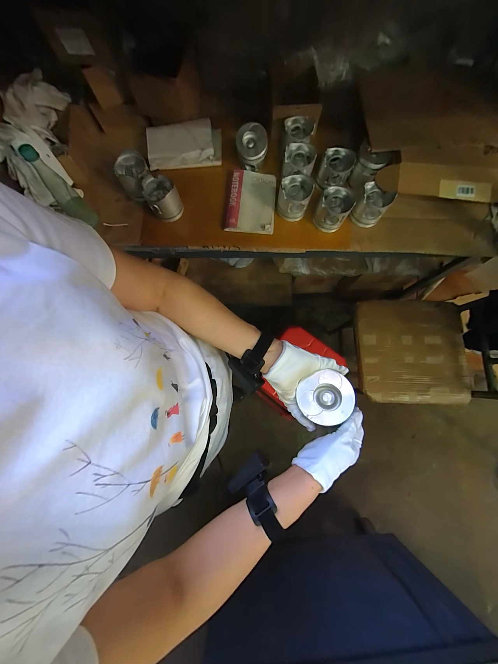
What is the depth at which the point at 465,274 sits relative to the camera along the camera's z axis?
1169 millimetres

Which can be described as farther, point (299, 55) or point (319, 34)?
point (299, 55)

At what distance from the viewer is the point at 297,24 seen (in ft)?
1.889

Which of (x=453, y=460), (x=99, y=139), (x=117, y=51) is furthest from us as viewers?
(x=453, y=460)

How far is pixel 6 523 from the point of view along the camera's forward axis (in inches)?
4.77

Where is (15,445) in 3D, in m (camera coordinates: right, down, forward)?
(-0.133, 0.065, 0.129)

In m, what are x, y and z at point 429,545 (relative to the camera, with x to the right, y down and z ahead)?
(0.806, 0.950, 1.003)

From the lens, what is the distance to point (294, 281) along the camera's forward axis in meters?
1.140

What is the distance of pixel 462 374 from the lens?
2.632ft

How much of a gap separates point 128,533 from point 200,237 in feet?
2.178

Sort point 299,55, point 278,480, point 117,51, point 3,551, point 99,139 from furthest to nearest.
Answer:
1. point 99,139
2. point 299,55
3. point 117,51
4. point 278,480
5. point 3,551

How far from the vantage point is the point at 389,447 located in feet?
3.718

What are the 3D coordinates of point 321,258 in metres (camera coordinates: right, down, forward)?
(0.282, -0.284, 0.871)

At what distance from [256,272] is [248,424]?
800mm

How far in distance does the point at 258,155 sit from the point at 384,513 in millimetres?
1579

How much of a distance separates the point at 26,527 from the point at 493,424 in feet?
5.849

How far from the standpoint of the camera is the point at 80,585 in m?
0.146

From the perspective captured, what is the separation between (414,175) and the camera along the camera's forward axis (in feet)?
1.927

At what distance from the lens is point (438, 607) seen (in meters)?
0.621

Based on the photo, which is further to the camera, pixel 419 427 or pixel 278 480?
pixel 419 427

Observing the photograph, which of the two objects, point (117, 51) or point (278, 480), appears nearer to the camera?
point (278, 480)

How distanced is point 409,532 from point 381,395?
0.797 m

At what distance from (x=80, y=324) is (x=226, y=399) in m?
0.277
